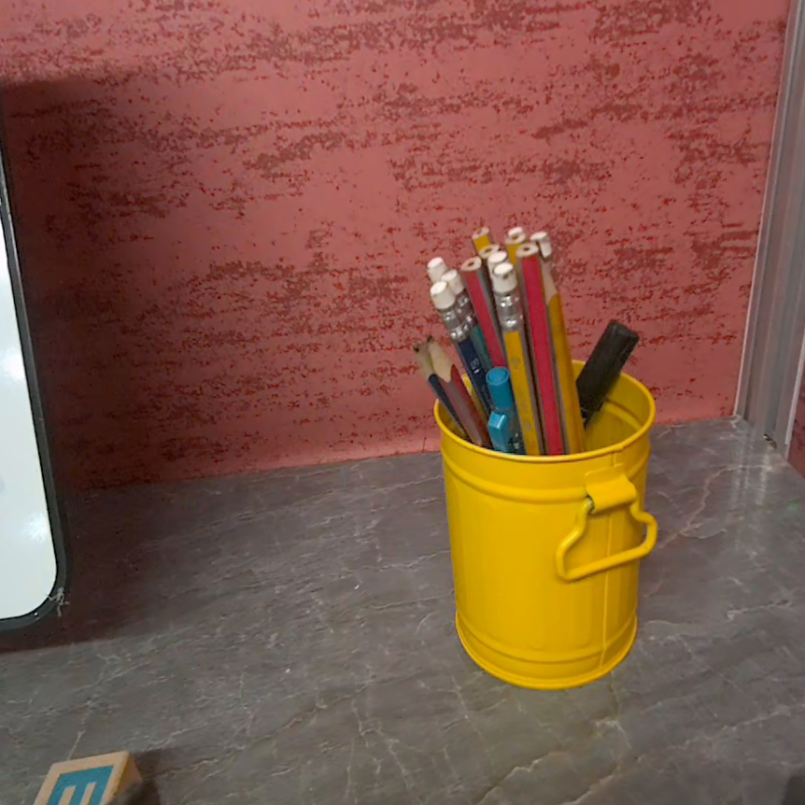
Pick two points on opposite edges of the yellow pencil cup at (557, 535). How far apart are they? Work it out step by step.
True span ≈ 8.7 cm
Edge pixels: (451, 546), (656, 526)
Span in the image = √((656 - 451)² + (546 - 526)²) = 206 px
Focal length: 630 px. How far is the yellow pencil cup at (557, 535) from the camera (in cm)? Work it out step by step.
Depth = focal length · true span / span in the image = 630 · 8.7 / 206 = 26.6 cm
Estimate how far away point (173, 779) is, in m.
0.262
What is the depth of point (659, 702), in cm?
27.5
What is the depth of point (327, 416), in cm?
49.3
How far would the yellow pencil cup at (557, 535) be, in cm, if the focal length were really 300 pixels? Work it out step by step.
Depth = focal length · true span / span in the image = 300 · 8.7 / 206 = 12.7 cm
